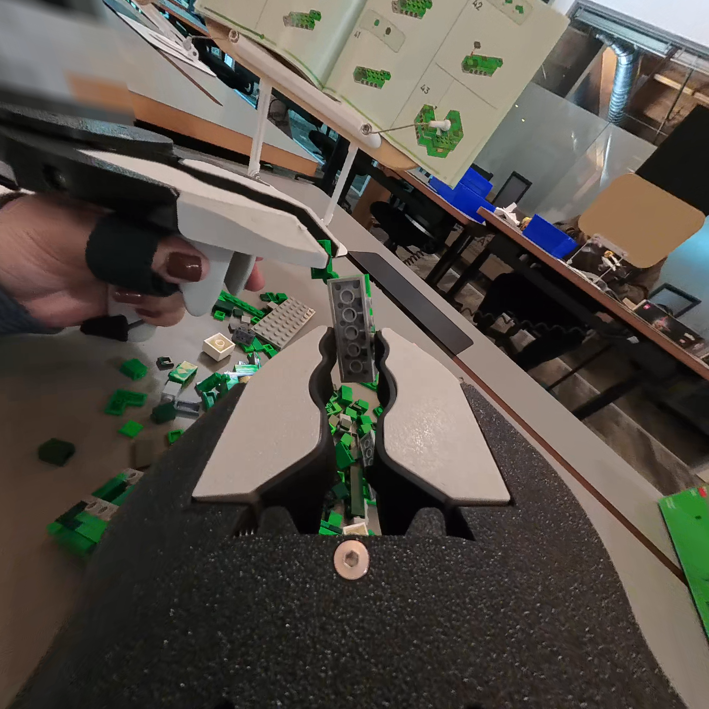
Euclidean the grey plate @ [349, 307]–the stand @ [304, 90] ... 361 mm.
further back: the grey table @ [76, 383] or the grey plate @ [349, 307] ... The grey table.
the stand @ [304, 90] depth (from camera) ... 345 mm.
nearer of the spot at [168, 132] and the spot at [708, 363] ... The spot at [168, 132].
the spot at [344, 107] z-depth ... 341 mm.
